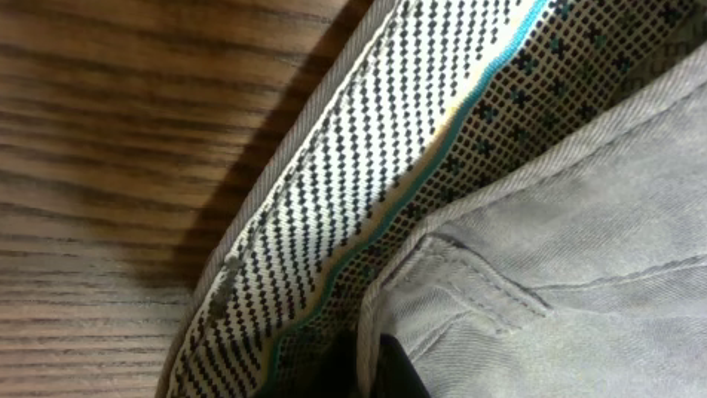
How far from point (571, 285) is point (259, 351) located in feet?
0.229

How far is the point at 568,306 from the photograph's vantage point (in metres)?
0.112

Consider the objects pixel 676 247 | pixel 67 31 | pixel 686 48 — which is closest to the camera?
pixel 67 31

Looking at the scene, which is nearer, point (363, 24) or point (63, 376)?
point (363, 24)

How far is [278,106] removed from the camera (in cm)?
7.6

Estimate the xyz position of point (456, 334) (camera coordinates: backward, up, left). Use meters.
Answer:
(-0.109, -0.031, -0.023)

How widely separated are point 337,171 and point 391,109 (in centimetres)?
1.4

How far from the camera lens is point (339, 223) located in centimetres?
8.7

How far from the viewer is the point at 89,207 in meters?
0.079

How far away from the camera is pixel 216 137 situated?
77 mm

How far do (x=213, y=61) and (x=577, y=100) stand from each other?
65 millimetres

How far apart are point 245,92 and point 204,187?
0.018m

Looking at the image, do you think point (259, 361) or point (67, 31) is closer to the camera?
point (67, 31)

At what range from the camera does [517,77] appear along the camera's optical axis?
84 mm

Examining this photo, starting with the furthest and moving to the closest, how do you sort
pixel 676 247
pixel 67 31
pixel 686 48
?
pixel 676 247 → pixel 686 48 → pixel 67 31

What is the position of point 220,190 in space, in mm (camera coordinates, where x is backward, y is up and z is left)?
(-81, 1, 22)

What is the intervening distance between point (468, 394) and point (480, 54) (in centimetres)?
8.4

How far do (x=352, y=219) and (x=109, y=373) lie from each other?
0.189 feet

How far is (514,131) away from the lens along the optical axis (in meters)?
0.089

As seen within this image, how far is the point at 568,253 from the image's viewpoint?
4.07 inches

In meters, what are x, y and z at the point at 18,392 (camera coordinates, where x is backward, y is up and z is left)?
(-0.095, -0.037, 0.064)

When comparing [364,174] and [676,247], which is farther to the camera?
[676,247]

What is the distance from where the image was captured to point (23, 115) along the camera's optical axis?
2.76 inches
